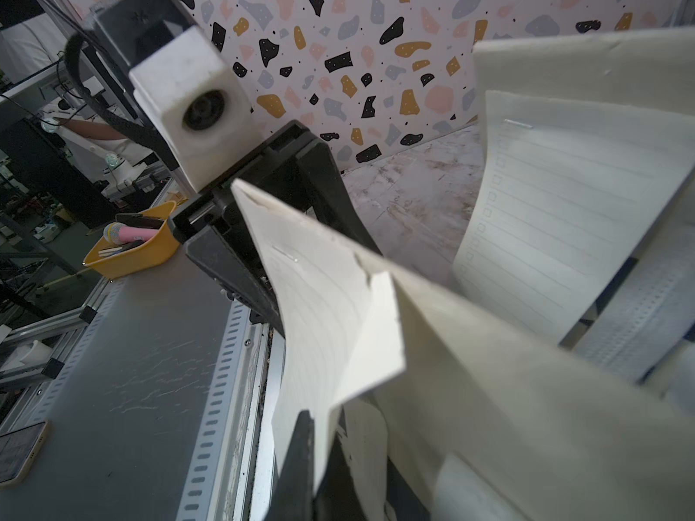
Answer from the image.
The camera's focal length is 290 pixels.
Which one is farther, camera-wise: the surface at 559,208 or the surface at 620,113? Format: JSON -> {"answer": "surface at 559,208"}
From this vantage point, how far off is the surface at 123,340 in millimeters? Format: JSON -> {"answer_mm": 494}
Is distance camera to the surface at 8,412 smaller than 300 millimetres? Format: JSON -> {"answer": false}
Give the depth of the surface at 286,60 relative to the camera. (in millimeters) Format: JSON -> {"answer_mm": 567}
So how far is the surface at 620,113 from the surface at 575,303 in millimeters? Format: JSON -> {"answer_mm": 83}
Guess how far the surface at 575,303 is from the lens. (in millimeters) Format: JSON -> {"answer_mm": 159}
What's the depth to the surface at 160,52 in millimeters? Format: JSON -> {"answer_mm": 94}
